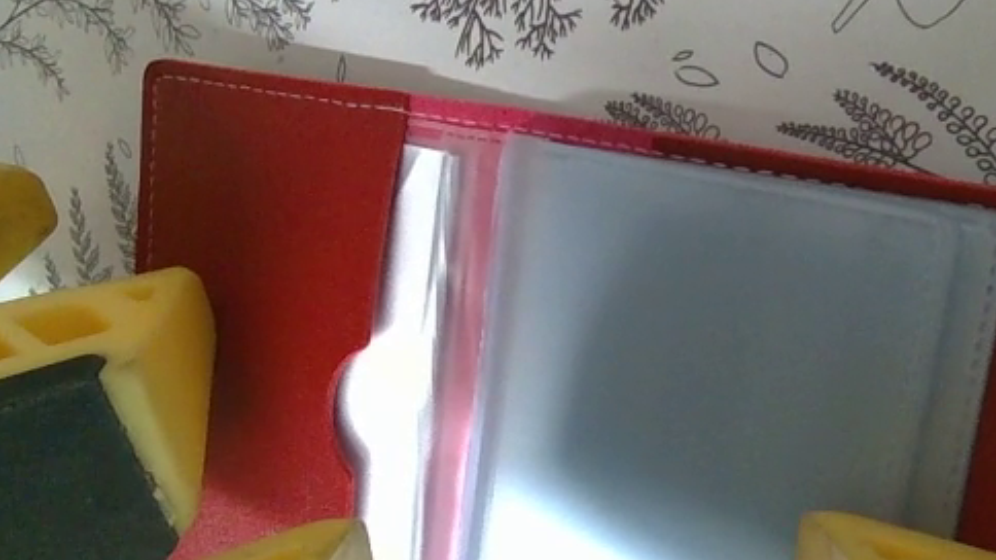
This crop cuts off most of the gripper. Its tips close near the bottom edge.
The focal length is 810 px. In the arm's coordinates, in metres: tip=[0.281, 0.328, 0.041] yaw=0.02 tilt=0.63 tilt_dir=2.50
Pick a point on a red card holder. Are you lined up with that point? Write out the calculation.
Red card holder: at (268, 169)
Going straight down, the gripper lands at: (643, 505)
Error right in the picture: about -0.069 m
Error up in the picture: about 0.046 m
Picture right, in the arm's axes = (cos(yaw), sin(yaw)) = (cos(0.02), sin(0.02)) = (1.000, 0.020)
Picture up, in the arm's axes = (-sin(yaw), cos(yaw)) = (-0.020, 1.000)
Move = error right * picture right + error up * picture up = -0.069 * (1.000, 0.020) + 0.046 * (-0.020, 1.000) = (-0.070, 0.045) m
Goal = tip + move = (0.281, 0.328) + (-0.070, 0.045) = (0.211, 0.373) m
Distance to move = sqrt((-0.070)^2 + 0.045^2) = 0.083 m
Lined up (within 0.02 m)? 0.083 >= 0.02, so no
